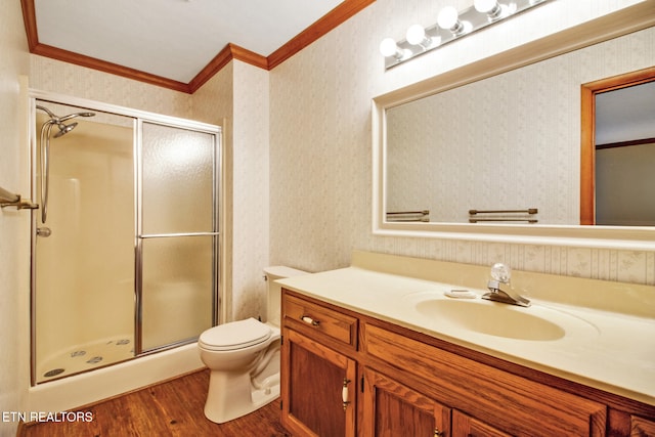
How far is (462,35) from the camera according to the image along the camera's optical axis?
130cm

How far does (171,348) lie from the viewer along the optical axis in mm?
2172

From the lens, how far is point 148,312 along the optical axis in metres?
2.18

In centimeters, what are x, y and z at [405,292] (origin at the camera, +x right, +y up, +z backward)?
(32, -30, -124)

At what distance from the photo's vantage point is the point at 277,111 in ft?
7.89

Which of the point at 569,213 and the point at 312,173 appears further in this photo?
the point at 312,173

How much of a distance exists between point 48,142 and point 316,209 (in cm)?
174

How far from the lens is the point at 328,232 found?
197cm

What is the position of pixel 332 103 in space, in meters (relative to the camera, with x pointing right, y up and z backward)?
(0.03, 0.73, -1.93)

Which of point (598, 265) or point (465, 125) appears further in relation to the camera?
point (465, 125)

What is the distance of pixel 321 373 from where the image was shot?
1.20 meters

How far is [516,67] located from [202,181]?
7.00ft

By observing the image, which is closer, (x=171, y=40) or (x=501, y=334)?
(x=501, y=334)

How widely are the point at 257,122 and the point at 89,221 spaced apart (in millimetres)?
1545

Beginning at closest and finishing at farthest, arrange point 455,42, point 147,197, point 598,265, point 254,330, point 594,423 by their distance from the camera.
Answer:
point 594,423 < point 598,265 < point 455,42 < point 254,330 < point 147,197

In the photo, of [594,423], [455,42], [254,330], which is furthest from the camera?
[254,330]

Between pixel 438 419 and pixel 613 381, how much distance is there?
1.39 feet

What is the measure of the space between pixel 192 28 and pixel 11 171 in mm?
1404

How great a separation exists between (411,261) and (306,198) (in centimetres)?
94

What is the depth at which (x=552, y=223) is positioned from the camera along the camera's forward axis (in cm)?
109

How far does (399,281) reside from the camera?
1408 mm

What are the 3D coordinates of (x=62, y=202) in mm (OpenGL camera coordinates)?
(-1998, 124, -2275)

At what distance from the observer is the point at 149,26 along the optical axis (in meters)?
2.06
